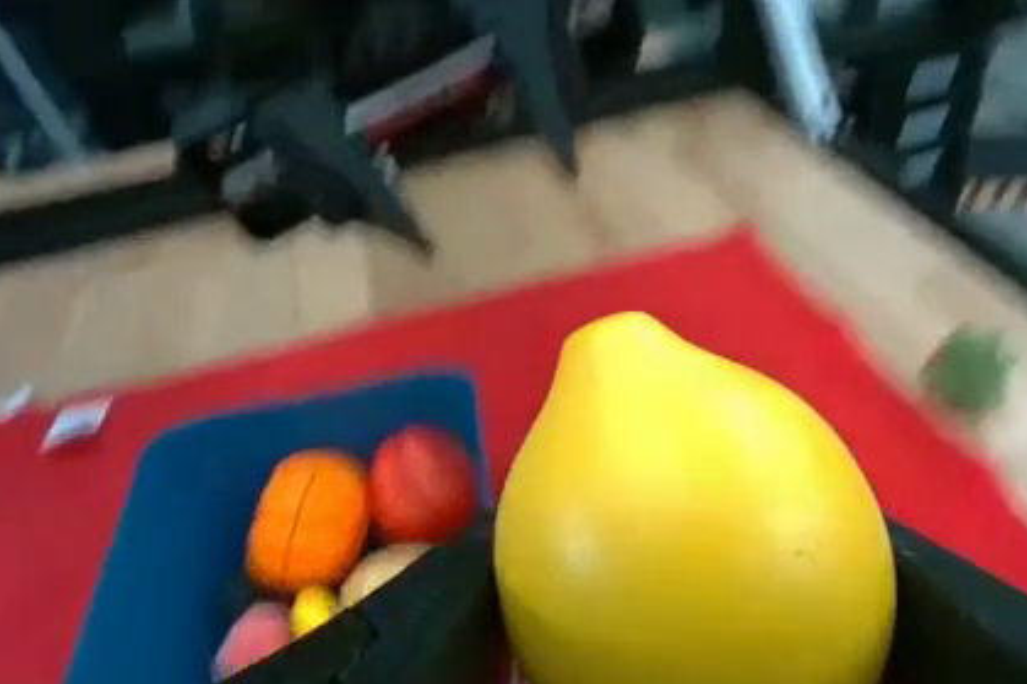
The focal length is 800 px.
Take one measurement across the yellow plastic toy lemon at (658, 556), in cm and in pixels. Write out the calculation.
Real size ≈ 4.4 cm
Edges: (508, 479), (879, 670)
Size in pixels = √((879 - 508)² + (670 - 479)²) = 417 px
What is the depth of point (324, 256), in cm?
52.9
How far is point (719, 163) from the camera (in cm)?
57.8
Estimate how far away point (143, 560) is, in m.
0.267
